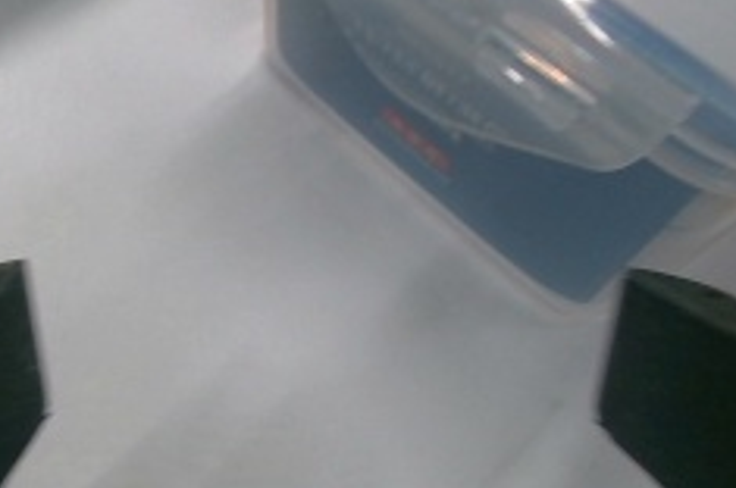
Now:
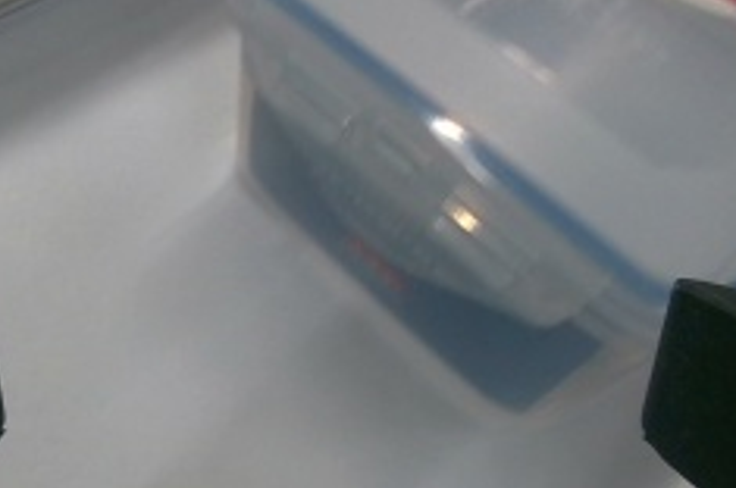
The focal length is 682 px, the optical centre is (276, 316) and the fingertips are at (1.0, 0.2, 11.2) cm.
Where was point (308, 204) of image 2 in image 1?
[342, 82]
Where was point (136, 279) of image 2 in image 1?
[159, 174]
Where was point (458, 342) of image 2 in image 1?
[514, 226]
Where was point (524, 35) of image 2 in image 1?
out of view
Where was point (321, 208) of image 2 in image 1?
[356, 83]
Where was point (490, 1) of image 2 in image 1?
out of view
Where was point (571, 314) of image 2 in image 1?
[650, 149]
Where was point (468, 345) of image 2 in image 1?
[525, 228]
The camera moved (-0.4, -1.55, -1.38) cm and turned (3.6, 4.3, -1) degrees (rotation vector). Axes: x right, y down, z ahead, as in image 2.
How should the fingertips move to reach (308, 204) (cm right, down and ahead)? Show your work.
Same point in image 1: (342, 82)
Lens distortion: small
With the camera's turn undone = (342, 82) rotated by (-3.6, -4.3, 1) degrees = (293, 131)
Disparity in y = 131 − 204 = -73 px
Pixels from centre = 131 − 316 = -185 px
Depth = (focal length × move down − pixels from centre × move ahead) / disparity = (682 × (-1.55) − (-185) × (-1.38)) / (-73) = (-1057.1 − 255.3) / (-73) = -1312.4 / (-73) = 18.0 cm
Right of the camera = (x − centre x) × depth / focal length = (308 − 276) × 18.0 / 682 = 0.8 cm
Down from the camera = (y − centre y) × depth / focal length = (204 − 316) × 18.0 / 682 = -3.0 cm
Offset = (right, down, depth) − fingertips = (0.8, -3.0, 18.0) − (1.0, 0.2, 11.2) = (-0.2, -3.2, 6.8) cm
Is that point where the fingertips would close? no
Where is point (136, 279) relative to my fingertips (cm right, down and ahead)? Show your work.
Same point in image 1: (159, 174)
Lens distortion: small
With the camera's turn undone = (159, 174) rotated by (-3.6, -4.3, 1) degrees = (109, 214)
Disparity in y = 214 − 279 = -65 px
Pixels from centre = 214 − 316 = -102 px
Depth = (focal length × move down − pixels from centre × move ahead) / disparity = (682 × (-1.55) − (-102) × (-1.38)) / (-65) = (-1057.1 − 140.76) / (-65) = -1197.86 / (-65) = 18.4 cm
Right of the camera = (x − centre x) × depth / focal length = (136 − 276) × 18.4 / 682 = -3.8 cm
Down from the camera = (y − centre y) × depth / focal length = (279 − 316) × 18.4 / 682 = -1.0 cm
Offset = (right, down, depth) − fingertips = (-3.8, -1.0, 18.4) − (1.0, 0.2, 11.2) = (-4.8, -1.2, 7.2) cm
Is that point where the fingertips would close? no
